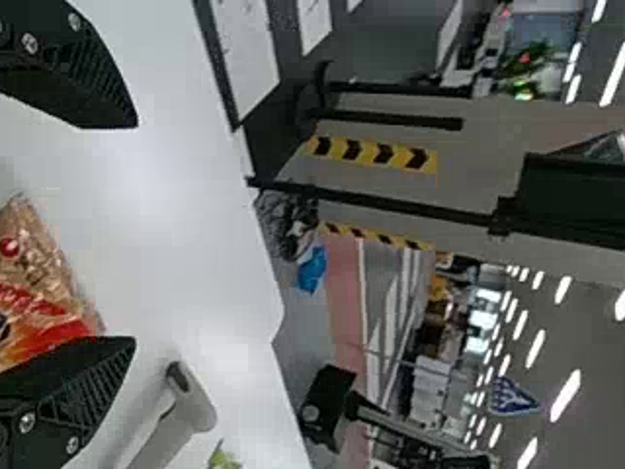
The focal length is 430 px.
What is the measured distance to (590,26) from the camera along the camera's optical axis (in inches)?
406.79

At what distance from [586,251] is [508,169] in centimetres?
61.5

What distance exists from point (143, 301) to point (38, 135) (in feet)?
0.73

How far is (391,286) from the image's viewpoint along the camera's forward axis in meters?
6.62

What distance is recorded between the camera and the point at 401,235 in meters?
2.76

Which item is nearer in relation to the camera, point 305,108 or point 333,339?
point 305,108

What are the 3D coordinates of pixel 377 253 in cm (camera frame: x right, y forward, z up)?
(78.0, 517.2, -22.4)

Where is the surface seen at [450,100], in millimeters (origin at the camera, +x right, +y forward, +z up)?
(899, 2823, 879)

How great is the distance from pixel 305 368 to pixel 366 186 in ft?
5.55

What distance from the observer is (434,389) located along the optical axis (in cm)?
1060.7

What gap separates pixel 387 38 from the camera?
12.387ft

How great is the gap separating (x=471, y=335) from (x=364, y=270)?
27.957 ft

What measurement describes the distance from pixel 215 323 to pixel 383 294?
5.60 meters

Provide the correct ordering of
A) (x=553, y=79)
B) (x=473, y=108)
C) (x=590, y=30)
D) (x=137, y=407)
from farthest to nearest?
(x=553, y=79) → (x=590, y=30) → (x=473, y=108) → (x=137, y=407)

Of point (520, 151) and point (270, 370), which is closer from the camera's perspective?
point (270, 370)

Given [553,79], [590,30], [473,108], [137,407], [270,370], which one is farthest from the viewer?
[553,79]

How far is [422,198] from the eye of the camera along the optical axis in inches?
98.81

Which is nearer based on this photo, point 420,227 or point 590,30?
point 420,227

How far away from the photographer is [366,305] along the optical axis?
16.927 ft

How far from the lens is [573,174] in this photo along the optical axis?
143.5cm

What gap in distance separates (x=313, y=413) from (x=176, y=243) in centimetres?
338.1

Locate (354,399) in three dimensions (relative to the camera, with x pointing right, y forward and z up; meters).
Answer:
(0.361, 3.715, -1.439)

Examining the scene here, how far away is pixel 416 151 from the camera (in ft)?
7.76
